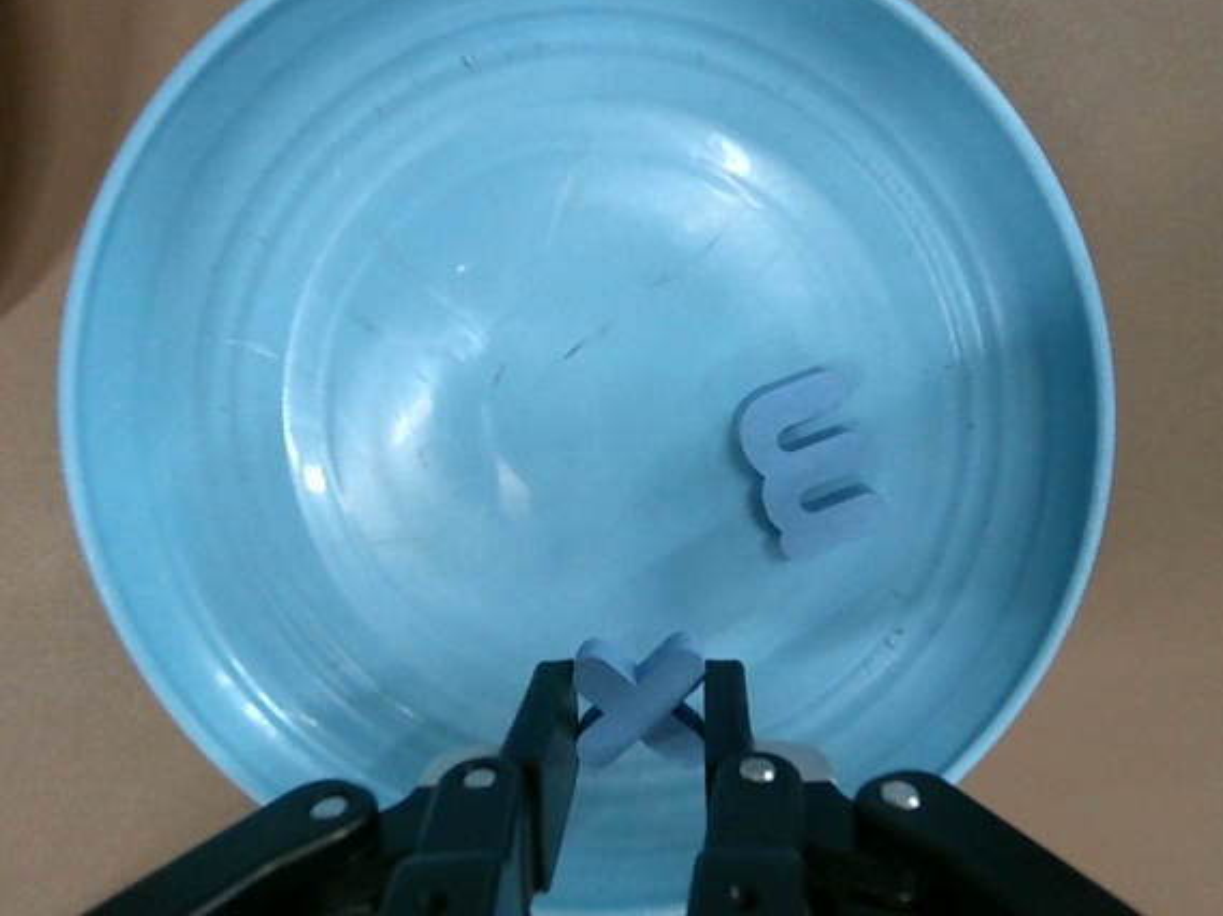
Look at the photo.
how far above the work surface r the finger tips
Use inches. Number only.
1.2
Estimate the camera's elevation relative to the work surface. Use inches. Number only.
7.1
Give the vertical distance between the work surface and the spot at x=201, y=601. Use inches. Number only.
0.6
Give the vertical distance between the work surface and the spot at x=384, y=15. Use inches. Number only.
0.7
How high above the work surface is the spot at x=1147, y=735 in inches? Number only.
0.0
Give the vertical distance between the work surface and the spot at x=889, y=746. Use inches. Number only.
0.9
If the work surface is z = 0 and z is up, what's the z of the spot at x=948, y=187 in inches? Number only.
0.6
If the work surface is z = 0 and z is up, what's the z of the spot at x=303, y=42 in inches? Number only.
0.7
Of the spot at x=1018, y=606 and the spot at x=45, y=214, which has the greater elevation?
spot at x=1018, y=606
